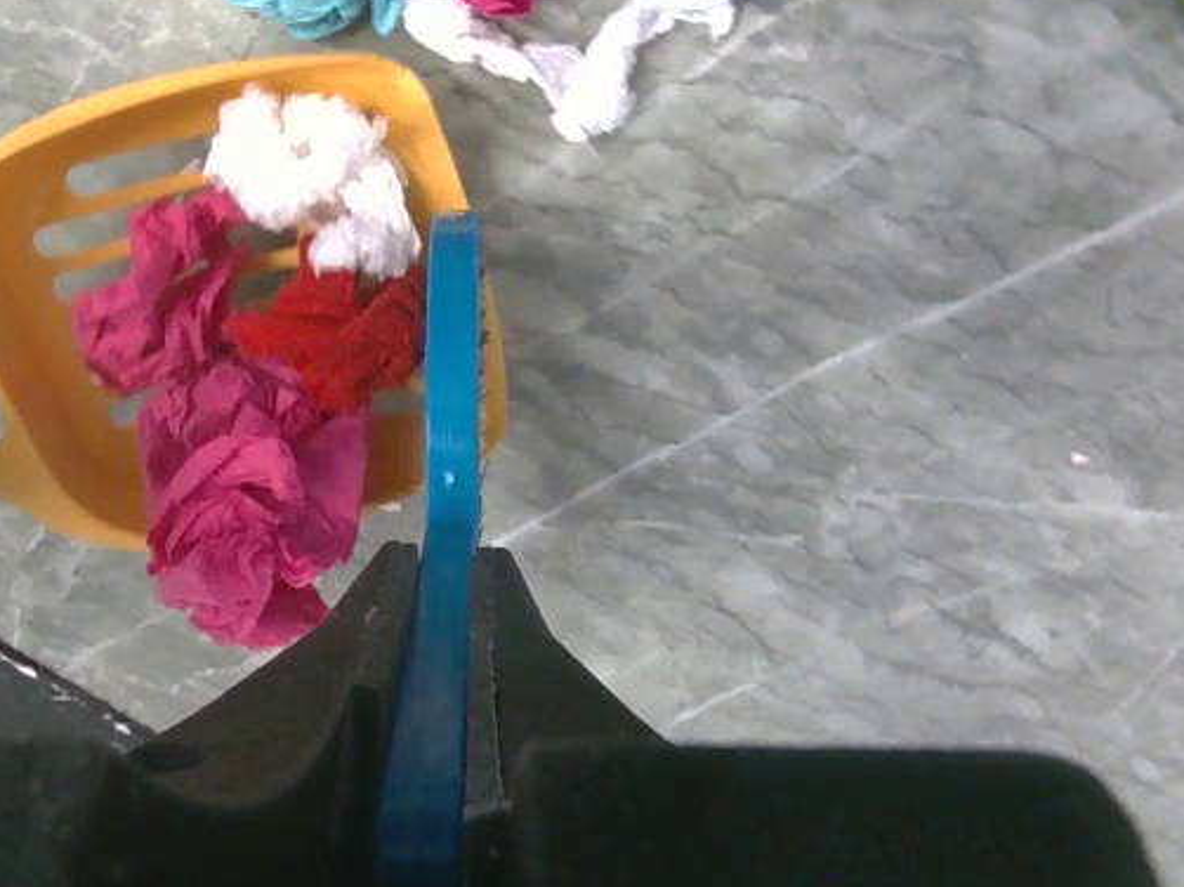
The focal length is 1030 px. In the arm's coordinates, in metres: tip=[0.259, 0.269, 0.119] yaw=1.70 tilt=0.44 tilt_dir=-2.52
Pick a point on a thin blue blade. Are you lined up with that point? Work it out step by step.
Thin blue blade: pixel (421, 885)
Spot straight below the gripper: (564, 302)
Gap right in the image ≈ 0.015 m (as if seen from straight overhead; perspective puts the point's pixel left of the landing spot)
Gap up in the image ≈ 0.012 m (as if seen from straight overhead; perspective puts the point's pixel below the landing spot)
Image right, in the arm's axes = (cos(yaw), sin(yaw)) = (cos(1.70), sin(1.70)) = (-0.129, 0.992)
Image up, in the arm's axes = (-sin(yaw), cos(yaw)) = (-0.992, -0.129)
Move = gap right × image right + gap up × image up = 0.015 × (-0.129, 0.992) + 0.012 × (-0.992, -0.129) = (-0.014, 0.013) m
New position = tip + move = (0.259, 0.269) + (-0.014, 0.013) = (0.245, 0.282) m
Length of the move = √((-0.014)² + 0.013²) = 0.019 m
Lined up (within 0.02 m)? 0.019 < 0.02, so yes
